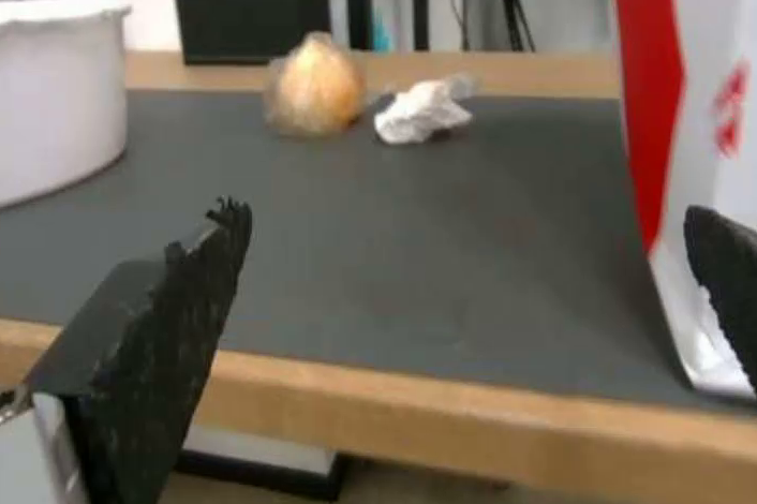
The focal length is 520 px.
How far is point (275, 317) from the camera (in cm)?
24.3
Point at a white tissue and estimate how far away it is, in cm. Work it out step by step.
Position in the image: (427, 109)
Edges: (416, 84), (435, 131)
Apparent span = sqrt((435 - 416)^2 + (131 - 84)^2) = 51 px
Real span: about 4.2 cm
Depth = focal length * real span / apparent span = 520 * 4.2 / 51 = 42.8 cm
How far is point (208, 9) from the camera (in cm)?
75.9
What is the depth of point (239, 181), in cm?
38.5
